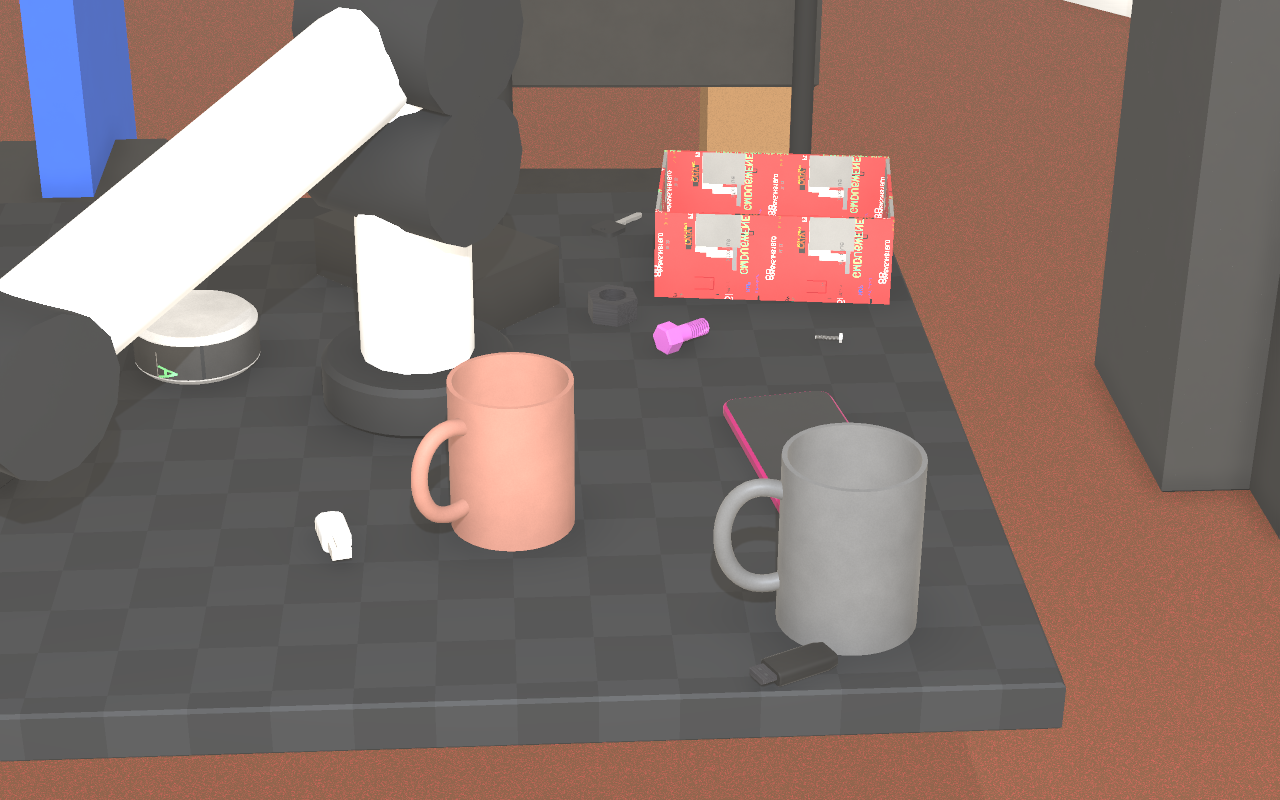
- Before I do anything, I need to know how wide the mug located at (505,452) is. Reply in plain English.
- Measured across, the mug located at (505,452) comes to 0.10 m.
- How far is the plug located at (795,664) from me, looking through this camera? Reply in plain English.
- The distance between the lens and the plug located at (795,664) is 1.27 m.
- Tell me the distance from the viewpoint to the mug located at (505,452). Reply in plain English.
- The camera is separated from the mug located at (505,452) by 1.36 m.
